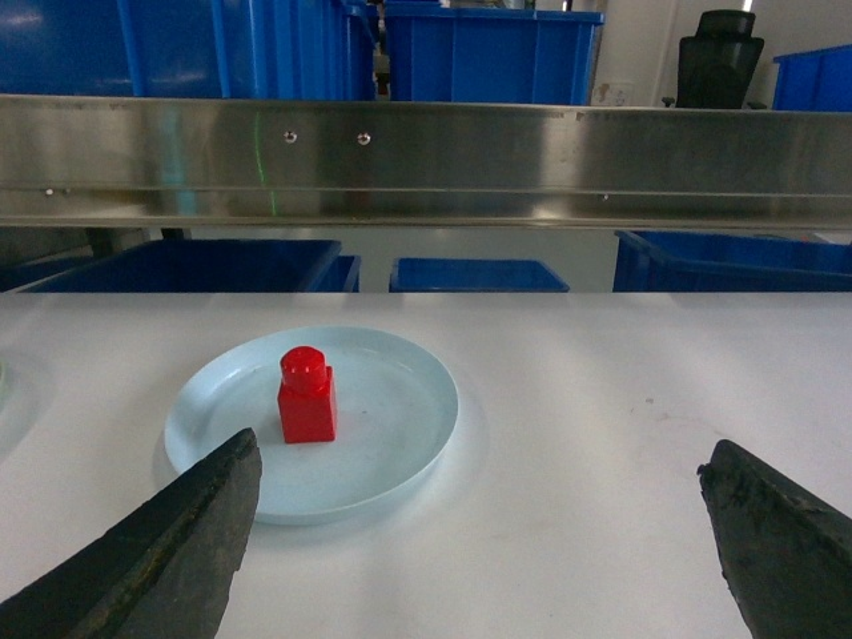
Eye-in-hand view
To be in line with the smooth red plastic block, the fingertips should slide 8.8 cm to the left.
Moving straight along its axis, the tool tip reaches the level of the smooth red plastic block after 17.6 cm.
